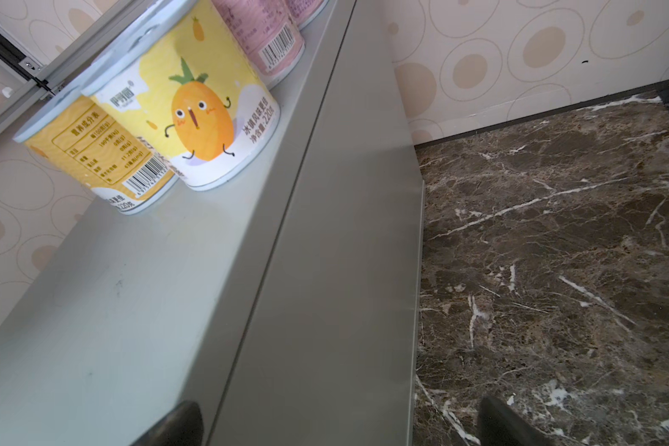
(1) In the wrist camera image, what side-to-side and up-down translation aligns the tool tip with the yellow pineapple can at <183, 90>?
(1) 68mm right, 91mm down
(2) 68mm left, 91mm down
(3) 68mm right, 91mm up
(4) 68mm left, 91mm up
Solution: 4
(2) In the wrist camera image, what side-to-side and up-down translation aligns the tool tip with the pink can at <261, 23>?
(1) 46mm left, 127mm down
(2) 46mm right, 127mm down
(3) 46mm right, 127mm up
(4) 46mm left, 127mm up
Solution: 4
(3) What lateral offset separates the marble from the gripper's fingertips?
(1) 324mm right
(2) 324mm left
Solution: 1
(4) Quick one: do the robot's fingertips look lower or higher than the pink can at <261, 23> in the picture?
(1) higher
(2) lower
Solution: 2
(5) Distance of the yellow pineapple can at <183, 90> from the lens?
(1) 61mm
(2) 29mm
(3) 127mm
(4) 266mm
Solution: 3
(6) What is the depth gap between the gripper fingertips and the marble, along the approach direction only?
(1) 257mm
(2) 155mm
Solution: 1
